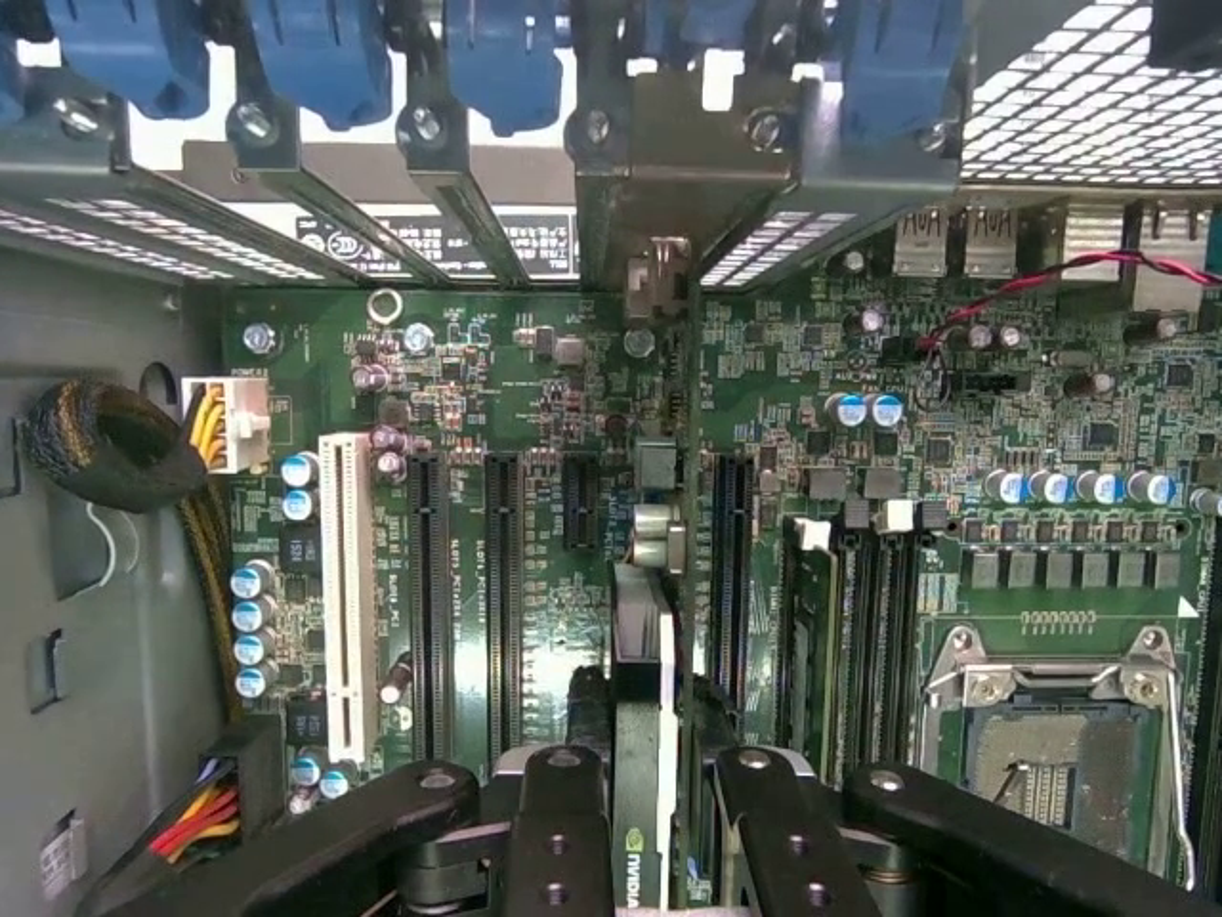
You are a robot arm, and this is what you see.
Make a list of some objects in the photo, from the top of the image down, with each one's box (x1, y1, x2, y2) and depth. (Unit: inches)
blue plastic latch: [46, 0, 210, 118], 3.0 in
blue plastic latch: [248, 0, 391, 130], 3.0 in
blue plastic latch: [445, 0, 561, 136], 3.1 in
blue plastic latch: [832, 0, 966, 145], 3.0 in
green computer motherboard: [225, 275, 1222, 877], 8.1 in
black braided cable bundle: [23, 378, 241, 718], 5.5 in
blue-topped capacitor: [825, 394, 869, 428], 7.8 in
blue-topped capacitor: [865, 394, 905, 430], 7.7 in
white PCI slot: [317, 434, 378, 764], 7.5 in
blue-topped capacitor: [281, 451, 319, 489], 7.7 in
black PCIe slot: [485, 455, 523, 762], 8.0 in
black PCIe slot: [407, 455, 453, 758], 7.9 in
black PCIe slot: [710, 455, 754, 711], 7.9 in
black PCIe slot: [561, 455, 600, 550], 7.9 in
blue-topped capacitor: [1075, 470, 1125, 506], 7.9 in
blue-topped capacitor: [1029, 470, 1071, 504], 7.9 in
blue-topped capacitor: [229, 560, 275, 600], 7.8 in
blue-topped capacitor: [233, 629, 275, 667], 7.8 in
blue-topped capacitor: [235, 659, 279, 699], 7.8 in

